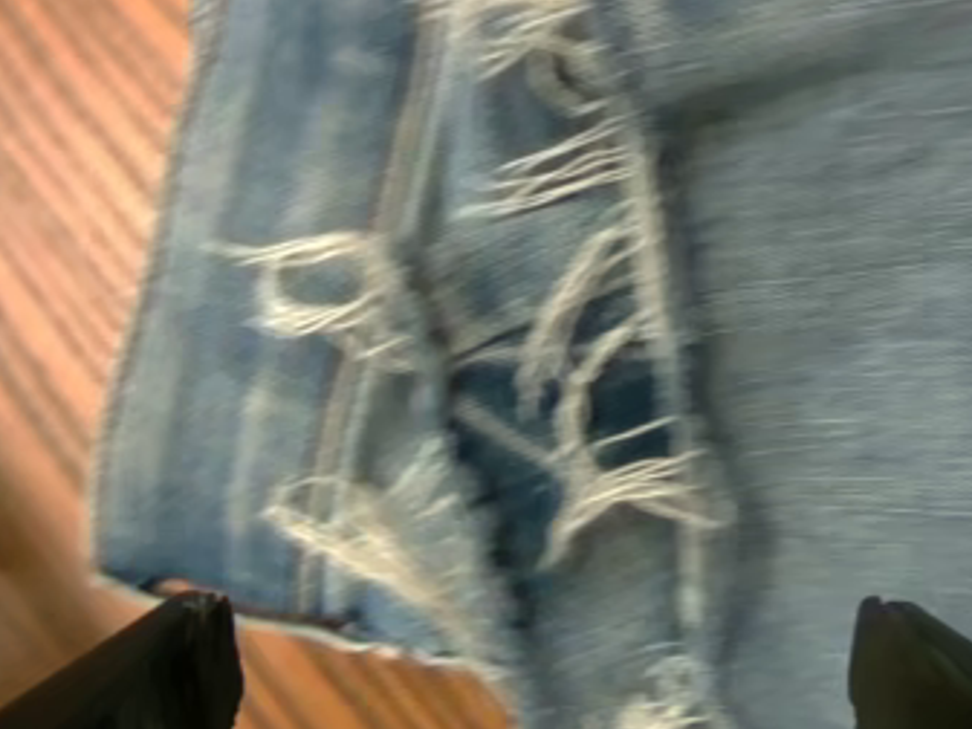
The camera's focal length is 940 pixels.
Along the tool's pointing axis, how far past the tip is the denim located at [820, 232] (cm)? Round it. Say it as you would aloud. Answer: Eight centimetres.
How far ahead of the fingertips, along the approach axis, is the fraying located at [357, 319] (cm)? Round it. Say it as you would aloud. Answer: Nine centimetres.
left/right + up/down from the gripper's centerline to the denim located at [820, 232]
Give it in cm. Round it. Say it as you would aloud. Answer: Five centimetres to the right; two centimetres up.
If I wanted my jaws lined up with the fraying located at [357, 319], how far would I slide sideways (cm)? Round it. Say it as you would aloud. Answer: Four centimetres to the left.
